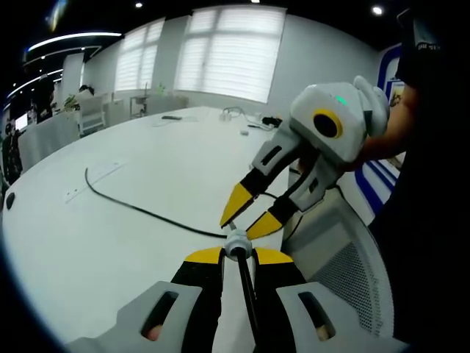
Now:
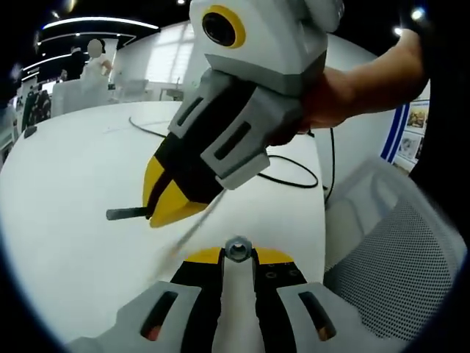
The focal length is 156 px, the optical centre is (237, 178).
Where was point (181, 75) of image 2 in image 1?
[148, 80]
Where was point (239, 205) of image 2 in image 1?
hidden
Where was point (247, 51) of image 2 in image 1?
moved
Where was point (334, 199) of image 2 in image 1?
[294, 247]
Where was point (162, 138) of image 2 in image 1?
[113, 202]
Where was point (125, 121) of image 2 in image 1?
[83, 176]
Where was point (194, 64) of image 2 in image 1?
[160, 66]
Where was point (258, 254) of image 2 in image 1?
on the gripper
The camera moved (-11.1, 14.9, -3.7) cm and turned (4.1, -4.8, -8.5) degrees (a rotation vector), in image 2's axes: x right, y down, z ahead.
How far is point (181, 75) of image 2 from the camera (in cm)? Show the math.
In image 1: (148, 80)
Lens distortion: too large to triangulate
Estimated depth ≈ 285.4 cm
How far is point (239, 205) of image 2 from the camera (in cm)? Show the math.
In image 1: hidden, so can't triangulate
Estimated depth ≈ 23.3 cm
